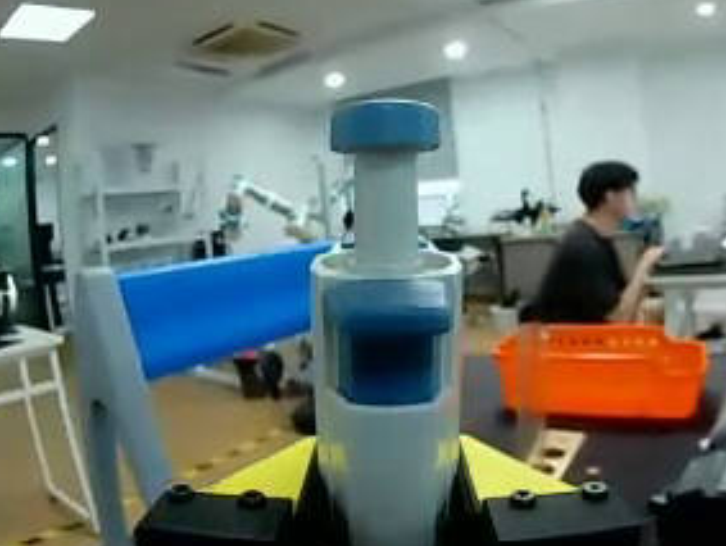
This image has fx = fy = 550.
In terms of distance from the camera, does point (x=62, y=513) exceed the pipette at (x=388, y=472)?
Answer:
yep
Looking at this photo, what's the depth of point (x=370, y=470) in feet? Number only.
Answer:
0.3
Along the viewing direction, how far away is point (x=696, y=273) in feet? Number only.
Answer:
5.5
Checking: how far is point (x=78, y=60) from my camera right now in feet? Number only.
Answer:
13.0
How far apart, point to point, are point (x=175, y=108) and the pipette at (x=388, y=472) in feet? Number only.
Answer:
18.3
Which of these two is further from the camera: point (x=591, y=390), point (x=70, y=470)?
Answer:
point (x=70, y=470)
